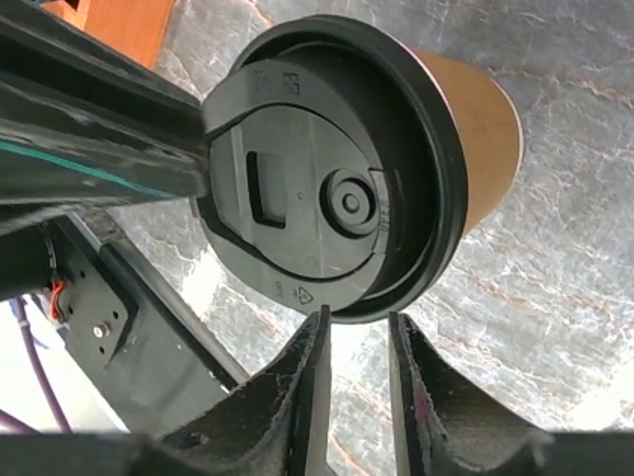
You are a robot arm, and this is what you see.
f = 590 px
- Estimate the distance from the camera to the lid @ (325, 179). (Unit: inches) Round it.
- 6 inches
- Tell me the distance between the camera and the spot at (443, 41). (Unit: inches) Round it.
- 9 inches
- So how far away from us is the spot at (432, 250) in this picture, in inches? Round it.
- 6 inches
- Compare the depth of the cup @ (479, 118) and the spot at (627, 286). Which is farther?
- the spot at (627, 286)
